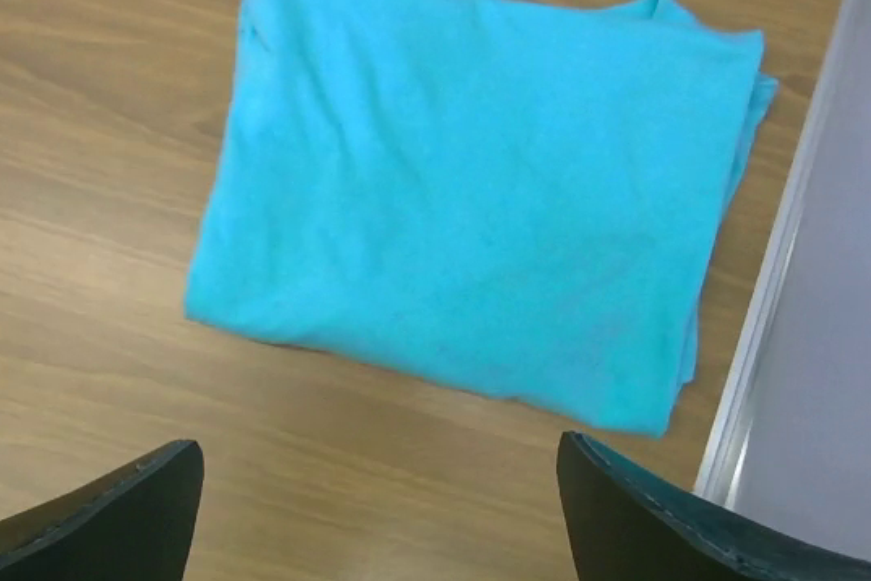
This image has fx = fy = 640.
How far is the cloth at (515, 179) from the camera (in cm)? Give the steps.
Physical size ≈ 24.3 cm
Endpoints: (231, 107), (715, 231)
Size in pixels = √((715 − 231)² + (231 − 107)²) = 500 px
Distance from the camera = focal length × physical size ÷ size in pixels = 640 × 24.3 ÷ 500 = 31.1 cm
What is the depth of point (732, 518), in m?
0.094
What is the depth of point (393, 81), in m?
0.316
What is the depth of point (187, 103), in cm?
33.7
